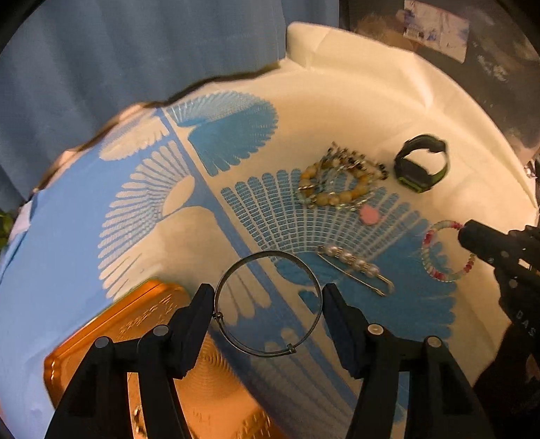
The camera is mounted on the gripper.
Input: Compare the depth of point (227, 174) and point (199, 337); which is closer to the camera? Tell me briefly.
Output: Point (199, 337), by the look of it.
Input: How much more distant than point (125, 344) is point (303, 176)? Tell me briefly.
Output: Depth difference is 160mm.
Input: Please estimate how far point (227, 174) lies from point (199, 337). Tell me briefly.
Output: Best guess: 190mm.
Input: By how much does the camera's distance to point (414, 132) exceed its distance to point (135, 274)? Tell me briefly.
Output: Point (414, 132) is 96mm farther back.
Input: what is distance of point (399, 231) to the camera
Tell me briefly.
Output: Looks like 180mm.
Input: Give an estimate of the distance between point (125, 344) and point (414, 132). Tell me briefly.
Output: My estimate is 412mm.
